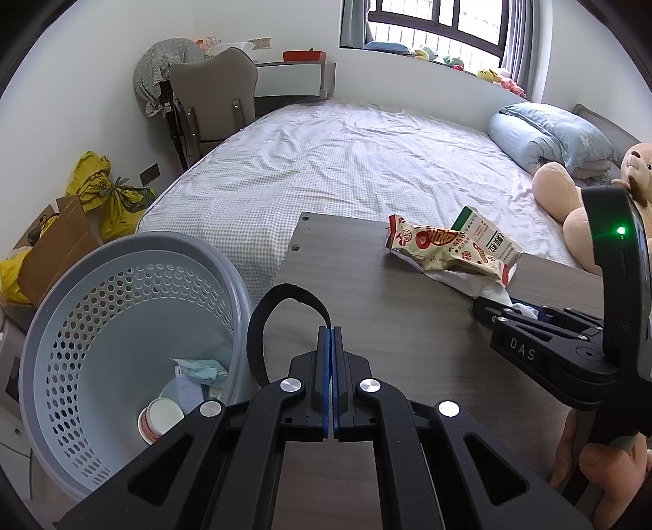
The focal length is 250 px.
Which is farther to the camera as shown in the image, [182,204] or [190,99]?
[190,99]

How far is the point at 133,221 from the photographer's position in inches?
34.97

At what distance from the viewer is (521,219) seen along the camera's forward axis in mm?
507

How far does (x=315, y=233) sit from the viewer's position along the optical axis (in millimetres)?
254

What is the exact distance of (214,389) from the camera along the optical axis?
32.7 centimetres

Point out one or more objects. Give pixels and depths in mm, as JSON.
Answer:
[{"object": "grey wood-grain bench", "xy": [367, 310], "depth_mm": 195}, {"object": "cream-and-red snack wrapper", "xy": [439, 246], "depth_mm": 209}, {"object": "paper cup", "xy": [159, 417], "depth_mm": 230}, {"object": "torn carton", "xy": [488, 240], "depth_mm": 205}, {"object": "grey perforated plastic basket", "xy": [122, 326], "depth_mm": 241}]

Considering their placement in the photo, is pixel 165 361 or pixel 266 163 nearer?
pixel 165 361

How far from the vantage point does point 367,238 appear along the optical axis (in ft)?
0.826

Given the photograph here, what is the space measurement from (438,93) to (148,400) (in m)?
1.937

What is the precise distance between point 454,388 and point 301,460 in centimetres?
11.5

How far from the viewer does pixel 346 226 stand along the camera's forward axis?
0.263 meters

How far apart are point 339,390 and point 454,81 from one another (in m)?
1.836

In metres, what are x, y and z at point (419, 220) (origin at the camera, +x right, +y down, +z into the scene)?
(0.175, -0.109, 0.443)

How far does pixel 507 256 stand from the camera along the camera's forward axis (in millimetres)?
194

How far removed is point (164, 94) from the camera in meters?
0.818

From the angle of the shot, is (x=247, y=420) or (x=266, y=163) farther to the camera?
(x=266, y=163)

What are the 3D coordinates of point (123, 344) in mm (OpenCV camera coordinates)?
(-275, 90, 247)

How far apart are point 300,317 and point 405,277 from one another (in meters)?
0.101
